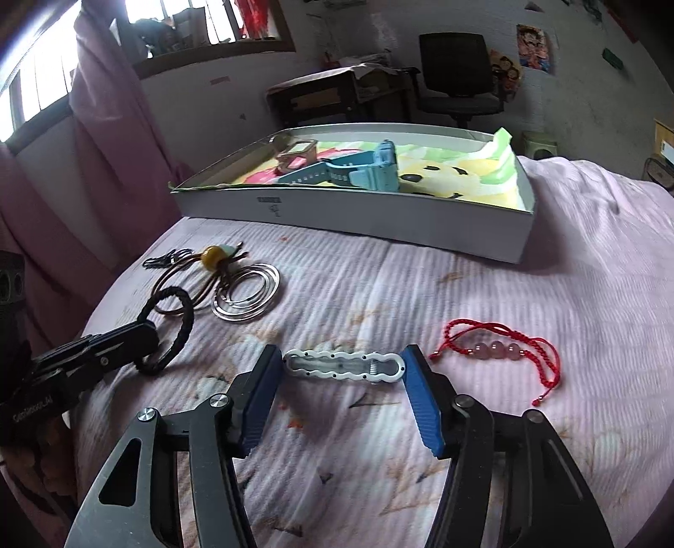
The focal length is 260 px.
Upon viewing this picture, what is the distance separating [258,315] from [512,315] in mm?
138

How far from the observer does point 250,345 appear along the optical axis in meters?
0.124

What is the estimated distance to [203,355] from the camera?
0.119 metres

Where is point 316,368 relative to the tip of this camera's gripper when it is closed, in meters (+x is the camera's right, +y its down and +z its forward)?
(-0.011, 0.001, -0.018)

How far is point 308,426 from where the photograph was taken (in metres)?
0.096

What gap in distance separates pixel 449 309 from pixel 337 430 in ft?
0.265

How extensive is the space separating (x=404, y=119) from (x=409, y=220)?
199.6cm

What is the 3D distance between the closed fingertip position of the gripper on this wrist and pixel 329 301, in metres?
0.030

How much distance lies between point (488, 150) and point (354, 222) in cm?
24.3

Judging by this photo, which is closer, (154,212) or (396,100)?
(154,212)

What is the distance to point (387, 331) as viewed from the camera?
4.84 inches

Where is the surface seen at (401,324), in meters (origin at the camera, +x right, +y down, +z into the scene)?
(0.031, 0.020, 0.124)

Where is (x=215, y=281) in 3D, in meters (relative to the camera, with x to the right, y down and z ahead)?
(-0.081, -0.002, 0.155)

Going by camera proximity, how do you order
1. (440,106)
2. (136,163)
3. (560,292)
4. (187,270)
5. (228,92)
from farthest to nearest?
(440,106) > (228,92) > (136,163) > (187,270) > (560,292)

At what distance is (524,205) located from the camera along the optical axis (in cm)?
14.2

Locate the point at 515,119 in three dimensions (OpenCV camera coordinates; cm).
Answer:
(130.2, -121.4, 127.9)

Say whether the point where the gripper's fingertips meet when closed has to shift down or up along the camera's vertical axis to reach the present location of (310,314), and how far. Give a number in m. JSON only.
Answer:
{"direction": "up", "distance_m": 0.021}

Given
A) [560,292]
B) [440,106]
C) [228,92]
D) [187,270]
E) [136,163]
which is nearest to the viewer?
[560,292]

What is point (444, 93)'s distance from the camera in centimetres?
127.5

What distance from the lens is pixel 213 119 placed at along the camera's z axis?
694mm

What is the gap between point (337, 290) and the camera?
0.145 meters

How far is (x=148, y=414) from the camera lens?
0.197ft

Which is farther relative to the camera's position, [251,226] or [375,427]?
[251,226]

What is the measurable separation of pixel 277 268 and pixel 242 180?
212 millimetres

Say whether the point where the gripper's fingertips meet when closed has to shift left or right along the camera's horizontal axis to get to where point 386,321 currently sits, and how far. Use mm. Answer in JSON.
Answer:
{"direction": "right", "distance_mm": 23}

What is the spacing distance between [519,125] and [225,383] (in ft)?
7.215

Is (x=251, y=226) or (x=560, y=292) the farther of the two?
(x=251, y=226)
